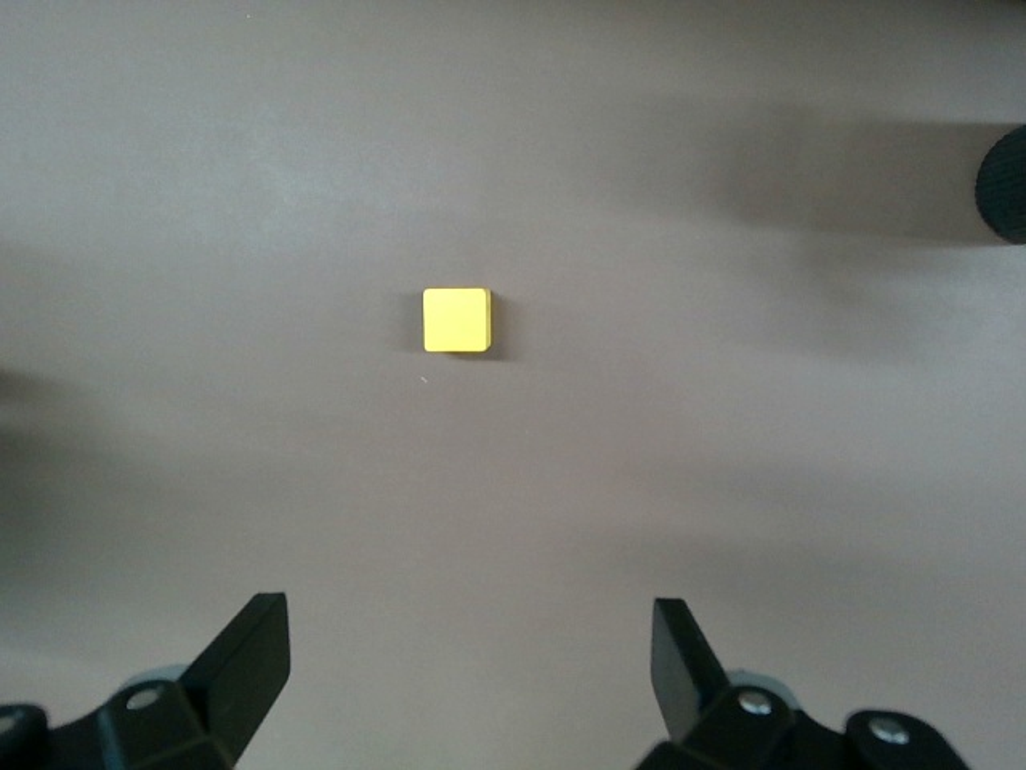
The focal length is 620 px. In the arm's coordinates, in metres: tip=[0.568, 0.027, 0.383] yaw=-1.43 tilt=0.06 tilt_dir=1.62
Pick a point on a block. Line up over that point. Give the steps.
Block: pixel (456, 321)
Going straight down, the gripper lands at: (525, 406)
Offset right in the image ≈ -0.052 m
Offset up in the image ≈ 0.075 m
Image right, in the arm's axes = (cos(yaw), sin(yaw)) = (cos(-1.43), sin(-1.43)) = (0.140, -0.990)
Image up, in the arm's axes = (-sin(yaw), cos(yaw)) = (0.990, 0.140)
Move = offset right · image right + offset up · image up = -0.052 · (0.140, -0.990) + 0.075 · (0.990, 0.140) = (0.067, 0.062) m
Goal = tip + move = (0.568, 0.027) + (0.067, 0.062) = (0.635, 0.089) m
Length of the move = √(0.067² + 0.062²) = 0.091 m
Lined up to begin with (within 0.02 m)? 0.091 ≥ 0.02, so no
